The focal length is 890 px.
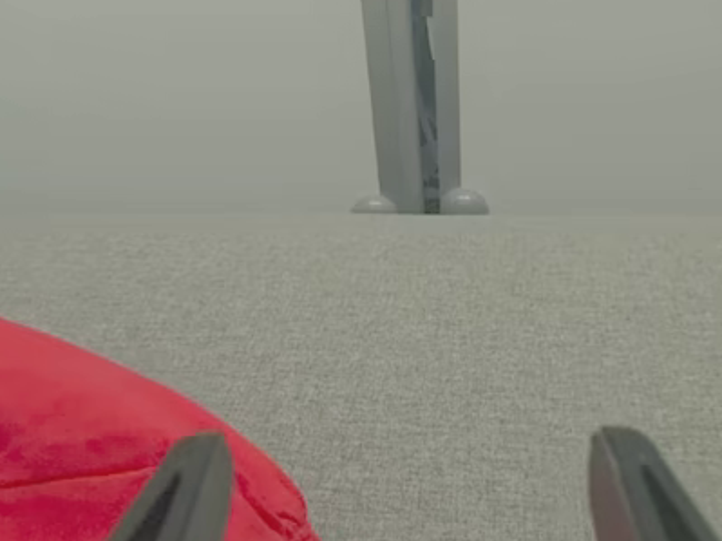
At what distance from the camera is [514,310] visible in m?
0.340

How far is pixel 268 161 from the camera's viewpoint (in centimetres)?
75.4

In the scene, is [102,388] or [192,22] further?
[192,22]

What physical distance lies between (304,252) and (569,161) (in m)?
0.373

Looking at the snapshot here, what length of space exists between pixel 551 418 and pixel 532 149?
0.469 m

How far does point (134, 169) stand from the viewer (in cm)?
77.6

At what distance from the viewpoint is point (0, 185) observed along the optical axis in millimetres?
804

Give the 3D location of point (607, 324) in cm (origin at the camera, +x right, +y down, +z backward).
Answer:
(9.0, 2.0, -32.8)

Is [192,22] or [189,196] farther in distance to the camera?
[189,196]

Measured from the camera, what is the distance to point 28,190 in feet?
2.629

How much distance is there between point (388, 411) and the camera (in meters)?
0.287

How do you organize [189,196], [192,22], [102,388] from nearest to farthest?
[102,388]
[192,22]
[189,196]

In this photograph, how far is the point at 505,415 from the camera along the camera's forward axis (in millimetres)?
281

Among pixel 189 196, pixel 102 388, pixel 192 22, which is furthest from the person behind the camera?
pixel 189 196

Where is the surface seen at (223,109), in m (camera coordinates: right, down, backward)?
(-0.110, -0.126, -0.736)

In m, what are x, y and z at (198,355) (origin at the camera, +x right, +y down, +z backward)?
(-0.059, 0.031, -0.326)

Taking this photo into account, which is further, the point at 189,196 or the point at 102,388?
the point at 189,196

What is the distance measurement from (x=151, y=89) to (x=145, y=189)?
8.8 centimetres

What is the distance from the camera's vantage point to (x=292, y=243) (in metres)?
0.420

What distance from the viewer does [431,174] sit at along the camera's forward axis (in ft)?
2.470

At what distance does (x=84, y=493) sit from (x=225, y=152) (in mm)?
579

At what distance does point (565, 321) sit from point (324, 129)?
432 mm

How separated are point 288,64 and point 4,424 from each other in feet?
1.755
